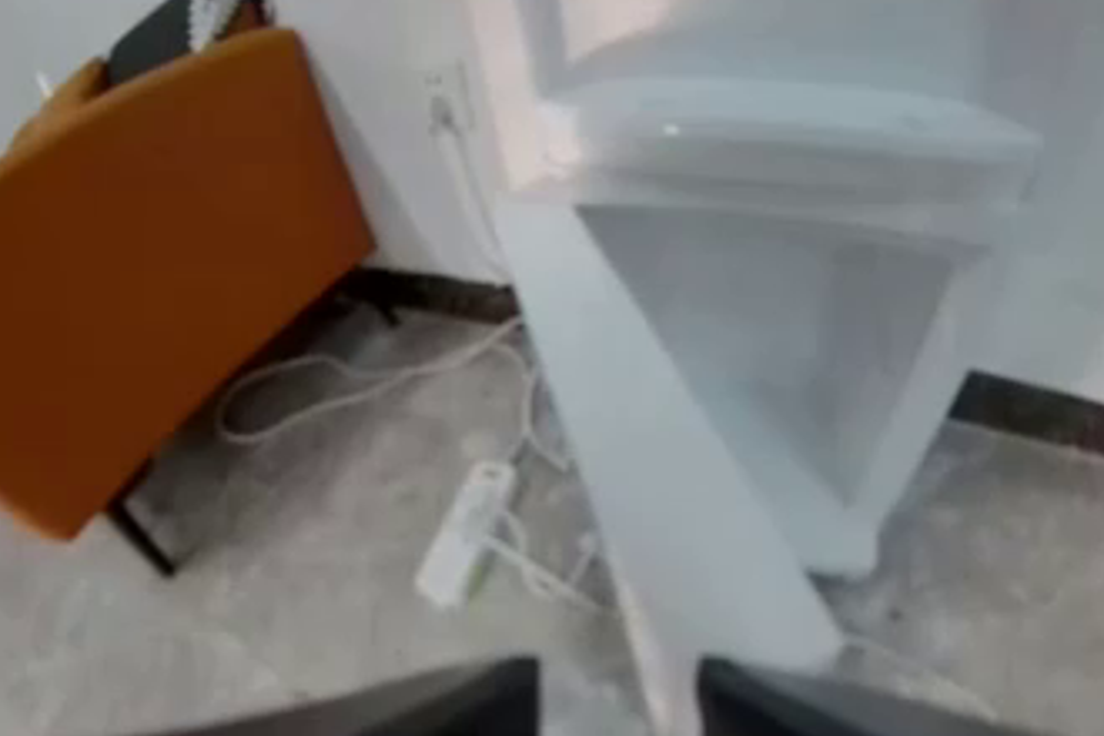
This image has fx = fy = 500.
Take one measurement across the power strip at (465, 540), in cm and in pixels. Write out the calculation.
Actual size ≈ 19.0 cm
Endpoints: (433, 604), (504, 463)
Size in pixels = √((504 − 433)² + (604 − 463)²) = 158 px
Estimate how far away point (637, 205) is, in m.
0.259
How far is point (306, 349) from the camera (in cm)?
90.4
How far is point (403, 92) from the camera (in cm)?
58.2
